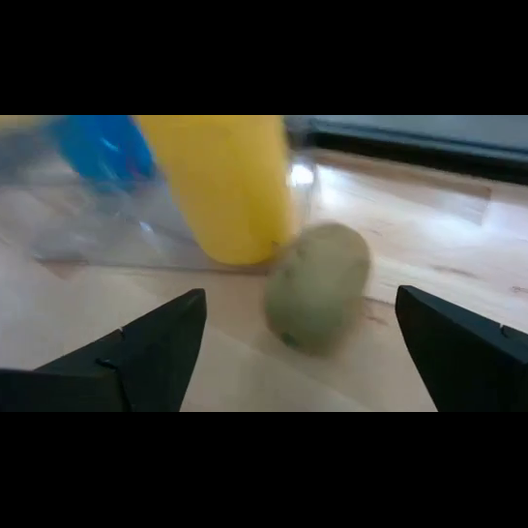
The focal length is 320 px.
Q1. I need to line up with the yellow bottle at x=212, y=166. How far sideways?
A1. Estimate: 4.1 cm left.

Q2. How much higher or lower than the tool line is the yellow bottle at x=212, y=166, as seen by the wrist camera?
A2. 4.1 cm up relative to the gripper axis.

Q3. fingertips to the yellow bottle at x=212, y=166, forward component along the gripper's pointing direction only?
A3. Around 5.4 cm to go.

